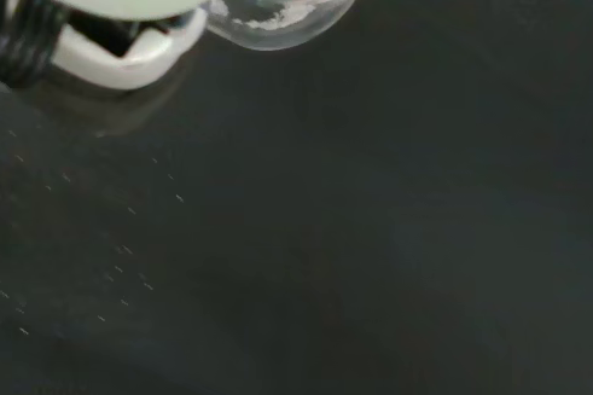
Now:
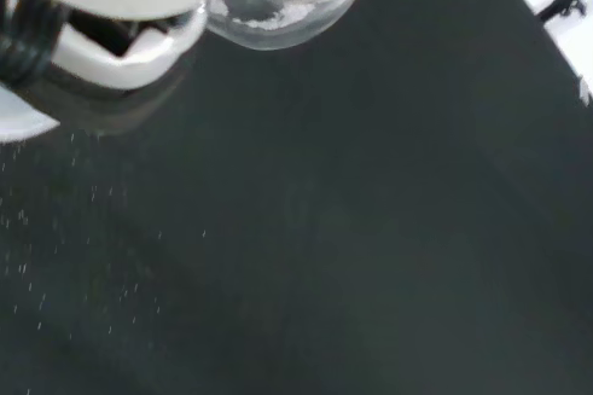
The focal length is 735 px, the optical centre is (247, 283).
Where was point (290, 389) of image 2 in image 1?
[310, 335]
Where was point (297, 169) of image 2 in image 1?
[265, 111]
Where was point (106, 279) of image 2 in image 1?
[85, 268]
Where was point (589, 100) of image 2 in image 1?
out of view
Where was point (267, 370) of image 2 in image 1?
[281, 321]
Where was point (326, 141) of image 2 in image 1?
[290, 76]
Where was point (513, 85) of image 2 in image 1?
out of view
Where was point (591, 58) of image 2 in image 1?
out of view
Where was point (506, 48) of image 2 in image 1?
out of view
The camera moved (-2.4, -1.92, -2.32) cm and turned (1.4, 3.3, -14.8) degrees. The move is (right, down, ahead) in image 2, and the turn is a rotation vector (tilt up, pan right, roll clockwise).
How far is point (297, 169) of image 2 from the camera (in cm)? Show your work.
Match in image 1: (265, 111)
Lens distortion: small
Corrected for the turn = (265, 111) rotated by (-1.4, -3.3, 14.8) degrees = (264, 135)
Parallax in y = 135 - 169 = -34 px
Pixels from centre = 135 - 283 = -148 px
Depth = (focal length * move down - pixels from centre * move ahead) / parallax = (735 * (-1.92) - (-148) * (-2.32)) / (-34) = (-1411.2 - 343.36) / (-34) = -1754.56 / (-34) = 51.6 cm
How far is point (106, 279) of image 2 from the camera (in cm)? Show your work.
Match in image 1: (85, 268)
Lens distortion: small
Corrected for the turn = (85, 268) rotated by (-1.4, -3.3, 14.8) degrees = (48, 239)
Parallax in x = 48 - 106 = -58 px
Pixels from centre = 48 - 247 = -199 px
Depth = (focal length * move right - pixels from centre * move ahead) / parallax = (735 * (-2.4) - (-199) * (-2.32)) / (-58) = (-1764 - 461.68) / (-58) = -2225.68 / (-58) = 38.4 cm
